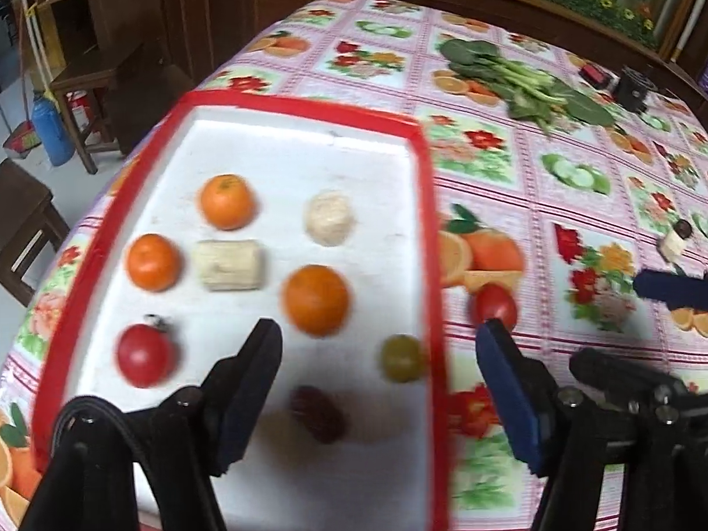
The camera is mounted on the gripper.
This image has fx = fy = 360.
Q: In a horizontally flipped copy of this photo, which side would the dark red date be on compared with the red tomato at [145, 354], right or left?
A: left
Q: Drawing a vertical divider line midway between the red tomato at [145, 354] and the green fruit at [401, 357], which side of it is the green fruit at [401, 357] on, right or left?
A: right
